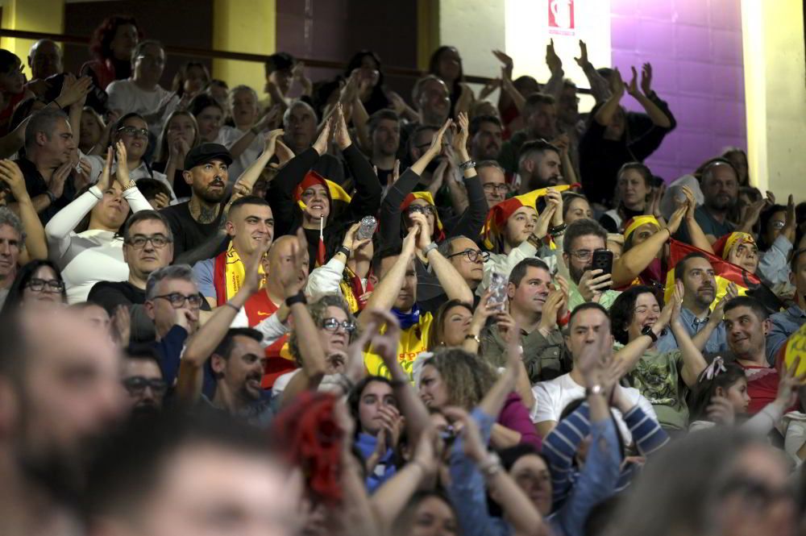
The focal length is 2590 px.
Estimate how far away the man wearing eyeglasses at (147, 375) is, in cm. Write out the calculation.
Edges: (133, 345), (155, 409)
Physical size ~ 19.0 cm
Apparent size = sqrt((155 - 133)**2 + (409 - 345)**2) = 68 px
Distance from the camera = focal length * physical size / apparent size = 2590 * 19.0 / 68 = 723.7 cm
